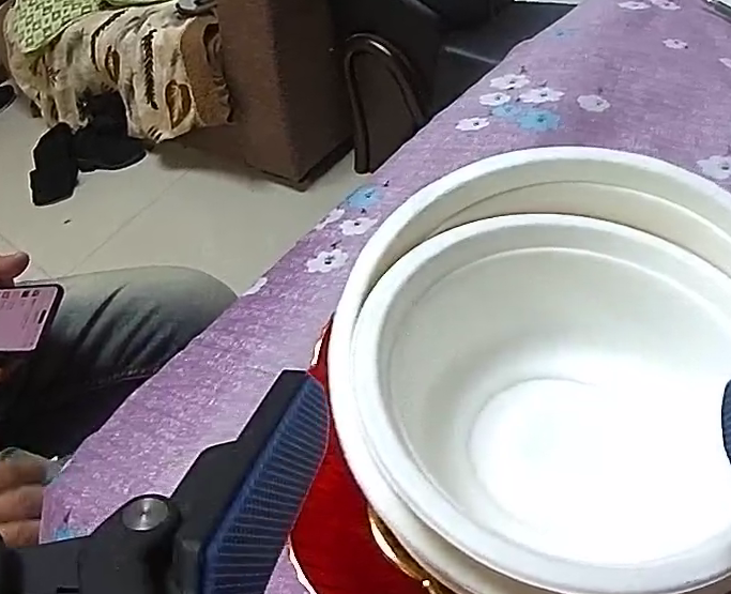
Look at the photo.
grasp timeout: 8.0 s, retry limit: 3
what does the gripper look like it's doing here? handling or stacking white bowls
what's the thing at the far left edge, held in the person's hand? a smartphone
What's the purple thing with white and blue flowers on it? It's a floral tablecloth.
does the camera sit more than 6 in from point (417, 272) Yes.
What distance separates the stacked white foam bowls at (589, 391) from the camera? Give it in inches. I'd estimate 7.9 in.
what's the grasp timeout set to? The grasp timeout is set to 8.0 s.
